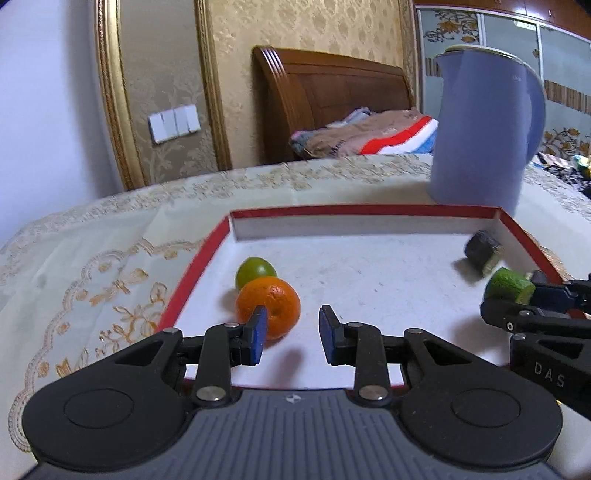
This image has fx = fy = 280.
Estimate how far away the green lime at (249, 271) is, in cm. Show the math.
Physical size ≈ 3.0 cm
Endpoints: (235, 277), (270, 264)
Size in the image = √((270 − 235)² + (277 − 264)²) = 37 px
Depth = focal length × physical size ÷ size in the image = 280 × 3.0 ÷ 37 = 22.7 cm
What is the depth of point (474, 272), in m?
0.22
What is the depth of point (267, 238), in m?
0.30
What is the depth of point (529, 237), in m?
0.20
